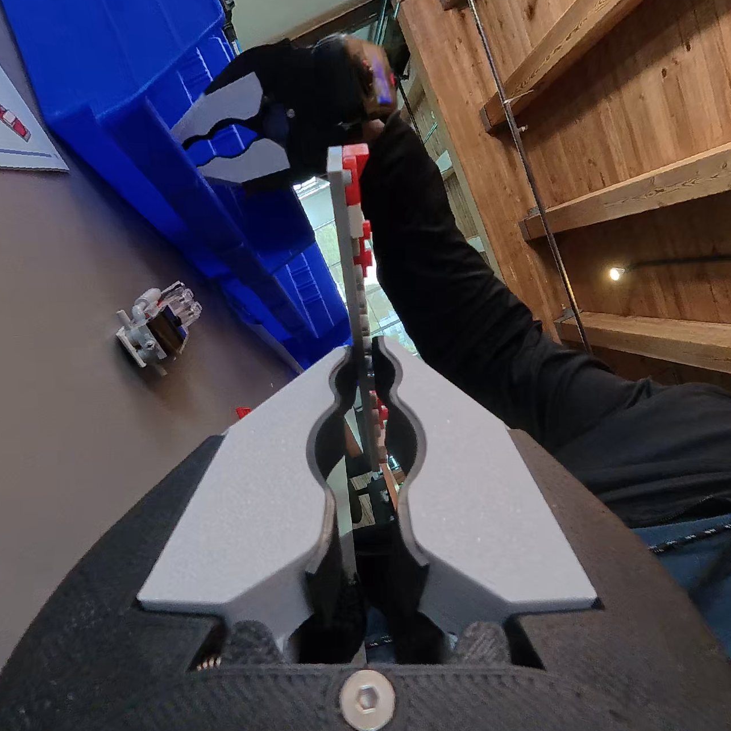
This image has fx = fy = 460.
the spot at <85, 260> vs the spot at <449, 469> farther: The spot at <85, 260>
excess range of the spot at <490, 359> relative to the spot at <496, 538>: 40.3 cm
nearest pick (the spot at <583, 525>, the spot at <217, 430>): The spot at <583, 525>
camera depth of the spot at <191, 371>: 26.5 cm
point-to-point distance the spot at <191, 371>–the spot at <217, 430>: 3.7 cm
